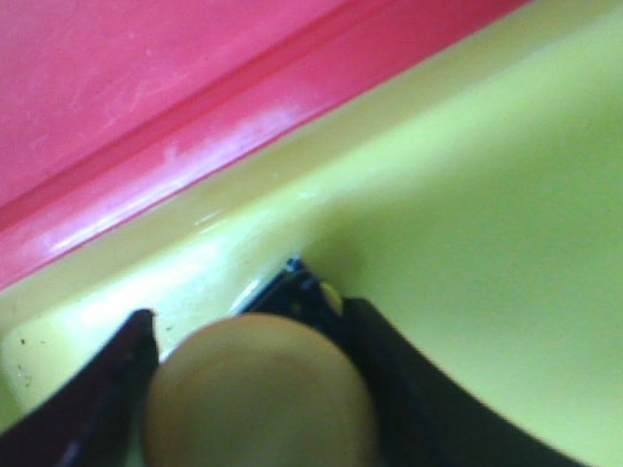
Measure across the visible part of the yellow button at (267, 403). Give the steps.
True size ≈ 3.5 cm
Edge pixels: (146, 403), (371, 403)
Apparent size = 371 - 146 = 225 px
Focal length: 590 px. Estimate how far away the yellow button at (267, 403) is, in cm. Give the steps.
Depth = focal length * true size / apparent size = 590 * 3.5 / 225 = 9.2 cm
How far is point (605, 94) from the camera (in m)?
0.15
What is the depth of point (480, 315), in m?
0.17
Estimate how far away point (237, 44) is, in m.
0.17
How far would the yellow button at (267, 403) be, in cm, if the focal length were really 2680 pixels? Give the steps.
Depth = focal length * true size / apparent size = 2680 * 3.5 / 225 = 41.7 cm
